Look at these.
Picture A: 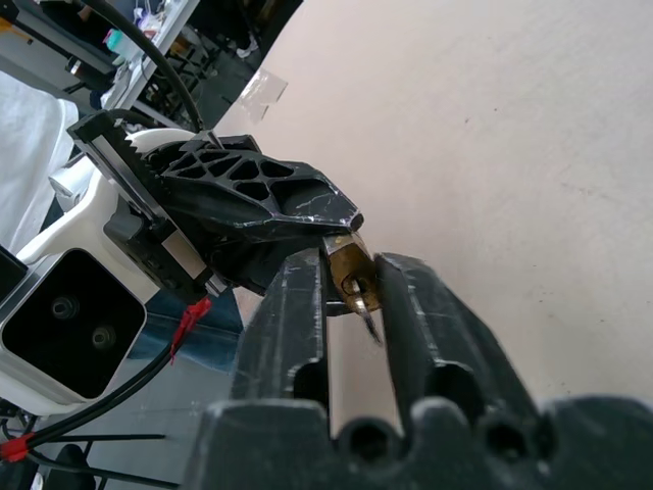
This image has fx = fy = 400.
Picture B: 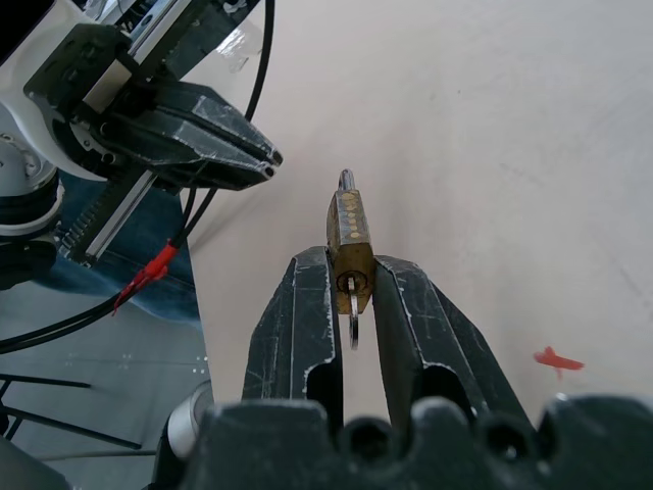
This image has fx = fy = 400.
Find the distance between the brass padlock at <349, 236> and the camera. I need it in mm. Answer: Measured from the camera, the brass padlock at <349, 236> is 99 mm away.
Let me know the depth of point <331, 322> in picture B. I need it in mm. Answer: Measured from the camera, point <331, 322> in picture B is 68 mm away.
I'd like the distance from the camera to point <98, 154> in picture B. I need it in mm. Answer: The camera is separated from point <98, 154> in picture B by 155 mm.
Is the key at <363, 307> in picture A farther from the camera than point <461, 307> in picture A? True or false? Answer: True.
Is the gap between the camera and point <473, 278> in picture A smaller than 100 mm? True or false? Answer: False.
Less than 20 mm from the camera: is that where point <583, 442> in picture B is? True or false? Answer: False.
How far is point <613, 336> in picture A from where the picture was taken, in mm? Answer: The distance between the camera and point <613, 336> in picture A comes out to 145 mm.
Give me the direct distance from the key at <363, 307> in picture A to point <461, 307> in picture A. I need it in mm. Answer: distance from the key at <363, 307> in picture A to point <461, 307> in picture A is roughly 33 mm
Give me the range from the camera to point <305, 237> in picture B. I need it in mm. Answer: The distance from the camera to point <305, 237> in picture B is 262 mm.
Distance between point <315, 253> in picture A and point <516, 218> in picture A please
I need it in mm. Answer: A string stretched from point <315, 253> in picture A to point <516, 218> in picture A would measure 132 mm.
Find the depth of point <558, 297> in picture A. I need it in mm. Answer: Point <558, 297> in picture A lies at roughly 163 mm from the camera.
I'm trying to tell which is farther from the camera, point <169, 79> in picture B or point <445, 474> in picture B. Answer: Given point <169, 79> in picture B and point <445, 474> in picture B, the farther one from the lens is point <169, 79> in picture B.
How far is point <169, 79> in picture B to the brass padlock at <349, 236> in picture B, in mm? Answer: Between point <169, 79> in picture B and the brass padlock at <349, 236> in picture B, the distance is 101 mm.
